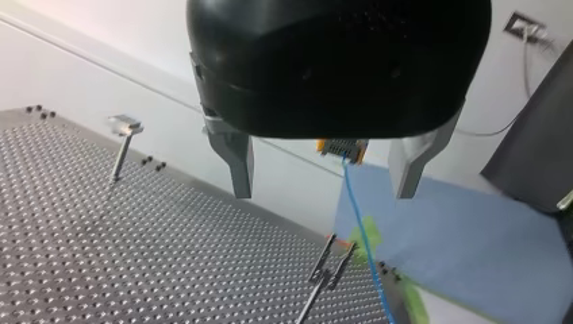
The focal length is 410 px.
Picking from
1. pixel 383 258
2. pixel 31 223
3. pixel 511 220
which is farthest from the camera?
pixel 511 220

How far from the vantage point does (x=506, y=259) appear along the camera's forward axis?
3.605 ft

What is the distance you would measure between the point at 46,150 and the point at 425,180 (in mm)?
1031

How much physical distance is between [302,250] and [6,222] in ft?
1.502

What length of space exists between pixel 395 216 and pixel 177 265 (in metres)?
0.759

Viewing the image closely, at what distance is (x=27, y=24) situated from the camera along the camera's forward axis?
49.52 inches

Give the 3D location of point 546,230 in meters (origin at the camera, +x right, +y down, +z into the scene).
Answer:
(0.747, 0.162, 1.204)

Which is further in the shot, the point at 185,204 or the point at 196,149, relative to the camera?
the point at 196,149

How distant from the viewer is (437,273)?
1036mm

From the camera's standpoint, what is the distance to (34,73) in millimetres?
1280

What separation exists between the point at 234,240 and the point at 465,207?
32.31 inches

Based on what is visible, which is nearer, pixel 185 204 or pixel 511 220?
pixel 185 204

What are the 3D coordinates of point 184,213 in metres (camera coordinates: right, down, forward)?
(-0.180, 0.066, 0.695)

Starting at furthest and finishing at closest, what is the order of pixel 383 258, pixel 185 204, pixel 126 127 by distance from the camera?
pixel 383 258 > pixel 185 204 > pixel 126 127

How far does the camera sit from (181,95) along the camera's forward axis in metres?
1.305

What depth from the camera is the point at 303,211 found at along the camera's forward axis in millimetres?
1340

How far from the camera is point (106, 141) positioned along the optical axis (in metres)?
0.828

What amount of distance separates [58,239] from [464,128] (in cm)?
129.0

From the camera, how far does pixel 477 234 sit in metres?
1.154

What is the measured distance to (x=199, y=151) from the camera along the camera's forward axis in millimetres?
1311

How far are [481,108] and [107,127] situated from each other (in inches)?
48.55

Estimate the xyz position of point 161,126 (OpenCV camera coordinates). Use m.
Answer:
(-0.409, -0.154, 1.298)

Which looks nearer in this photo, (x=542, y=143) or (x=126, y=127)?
(x=126, y=127)
